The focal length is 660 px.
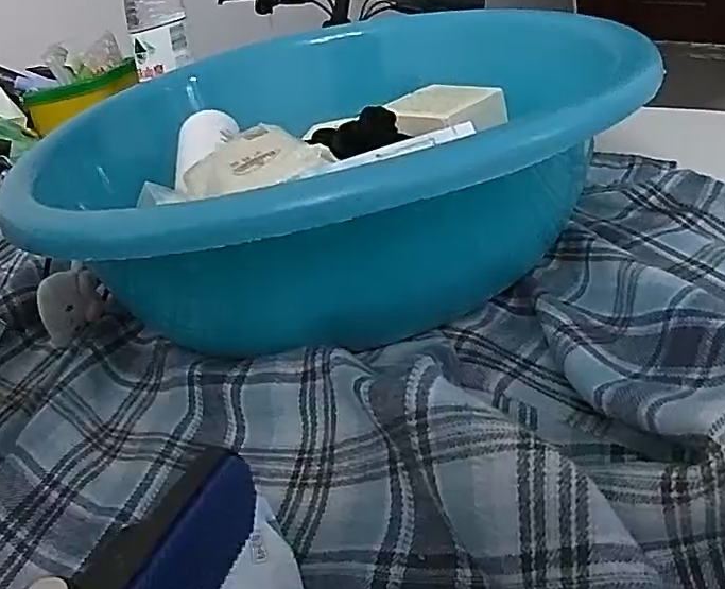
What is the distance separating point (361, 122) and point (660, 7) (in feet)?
13.020

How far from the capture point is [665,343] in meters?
0.195

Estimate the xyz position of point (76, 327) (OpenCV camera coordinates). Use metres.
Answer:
(-0.150, 0.018, 0.315)

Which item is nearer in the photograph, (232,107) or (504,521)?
(504,521)

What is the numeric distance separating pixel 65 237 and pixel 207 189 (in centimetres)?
10.1

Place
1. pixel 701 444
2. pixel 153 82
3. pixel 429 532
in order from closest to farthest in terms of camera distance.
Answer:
pixel 701 444, pixel 429 532, pixel 153 82

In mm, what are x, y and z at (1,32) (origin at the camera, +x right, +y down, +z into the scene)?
(-549, -357, 790)

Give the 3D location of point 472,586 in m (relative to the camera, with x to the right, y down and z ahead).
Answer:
(0.025, 0.076, 0.155)

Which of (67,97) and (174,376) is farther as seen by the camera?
(67,97)

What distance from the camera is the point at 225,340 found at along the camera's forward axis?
9.74 inches

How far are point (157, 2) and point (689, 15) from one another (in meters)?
3.846

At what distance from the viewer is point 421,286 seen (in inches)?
9.11

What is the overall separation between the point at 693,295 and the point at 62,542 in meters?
0.238

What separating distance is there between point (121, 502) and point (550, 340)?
169 mm

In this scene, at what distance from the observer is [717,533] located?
0.131 meters

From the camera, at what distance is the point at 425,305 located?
9.50 inches

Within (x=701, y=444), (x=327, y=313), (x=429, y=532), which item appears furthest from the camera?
(x=327, y=313)

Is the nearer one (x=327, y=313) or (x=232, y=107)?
(x=327, y=313)

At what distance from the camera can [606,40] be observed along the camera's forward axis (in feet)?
0.953

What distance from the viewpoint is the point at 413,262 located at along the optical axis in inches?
8.64

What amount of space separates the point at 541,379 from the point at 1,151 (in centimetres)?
56.8

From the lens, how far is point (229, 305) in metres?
0.228

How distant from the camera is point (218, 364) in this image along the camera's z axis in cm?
25.9
